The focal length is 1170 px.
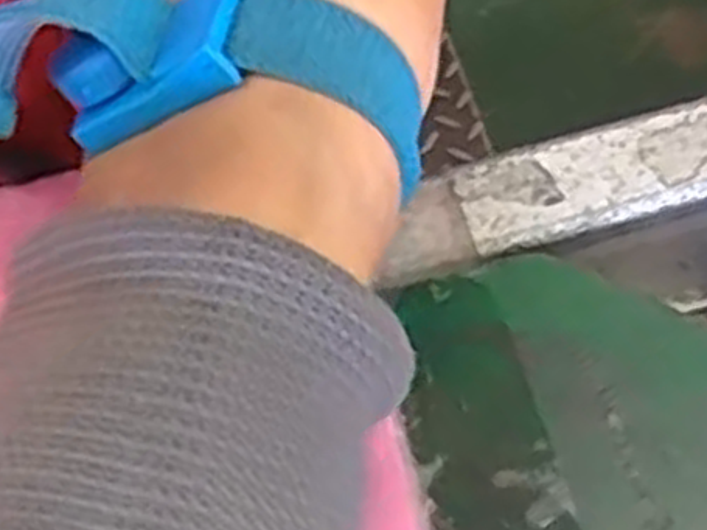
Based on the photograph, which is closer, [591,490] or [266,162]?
[266,162]

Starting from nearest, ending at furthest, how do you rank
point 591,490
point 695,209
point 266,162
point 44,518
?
point 44,518, point 266,162, point 591,490, point 695,209

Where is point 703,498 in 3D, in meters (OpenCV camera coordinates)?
(0.059, 0.040, 0.196)

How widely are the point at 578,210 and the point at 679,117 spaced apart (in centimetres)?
3.0

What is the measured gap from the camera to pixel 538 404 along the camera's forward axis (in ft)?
0.685

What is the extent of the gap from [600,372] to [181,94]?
91mm

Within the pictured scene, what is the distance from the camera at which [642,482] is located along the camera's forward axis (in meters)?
0.199

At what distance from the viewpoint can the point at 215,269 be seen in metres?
0.138

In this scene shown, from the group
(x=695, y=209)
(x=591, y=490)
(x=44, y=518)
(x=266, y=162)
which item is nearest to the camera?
(x=44, y=518)

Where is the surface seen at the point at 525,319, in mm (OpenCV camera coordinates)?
(32, 10, 217)

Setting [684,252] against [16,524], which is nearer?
[16,524]

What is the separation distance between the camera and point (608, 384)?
208mm

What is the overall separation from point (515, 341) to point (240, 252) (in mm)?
89

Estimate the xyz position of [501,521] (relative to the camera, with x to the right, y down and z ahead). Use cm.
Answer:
(2.5, 4.4, 20.0)

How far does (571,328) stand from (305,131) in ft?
0.259

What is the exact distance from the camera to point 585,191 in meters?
0.231

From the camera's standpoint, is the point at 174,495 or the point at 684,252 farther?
the point at 684,252

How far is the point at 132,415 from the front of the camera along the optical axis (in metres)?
0.129

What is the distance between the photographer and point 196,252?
13.9 centimetres

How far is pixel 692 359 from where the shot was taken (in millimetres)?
208

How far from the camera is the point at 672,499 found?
19.7 centimetres
